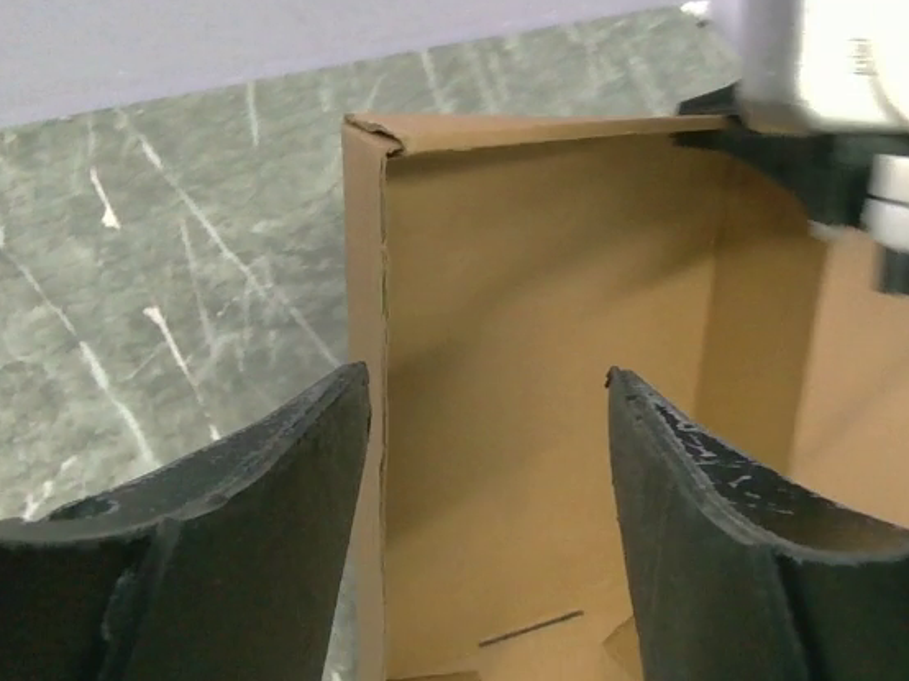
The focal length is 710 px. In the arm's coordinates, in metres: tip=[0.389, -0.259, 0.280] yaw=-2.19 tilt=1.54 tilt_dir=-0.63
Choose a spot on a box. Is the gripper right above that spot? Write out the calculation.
Box: at (573, 246)
Spot straight below the gripper: (350, 635)
Offset right in the image ≈ 0.057 m
Offset up in the image ≈ 0.124 m
Image right, in the arm's axes = (cos(yaw), sin(yaw)) = (cos(-2.19), sin(-2.19)) = (-0.580, -0.814)
Image up, in the arm's axes = (-sin(yaw), cos(yaw)) = (0.814, -0.580)
Move = offset right × image right + offset up × image up = 0.057 × (-0.580, -0.814) + 0.124 × (0.814, -0.580) = (0.068, -0.118) m
Goal = tip + move = (0.389, -0.259) + (0.068, -0.118) = (0.457, -0.377) m
Distance to move = √(0.068² + (-0.118)²) = 0.136 m
Lined up (within 0.02 m)? 0.136 ≥ 0.02, so no
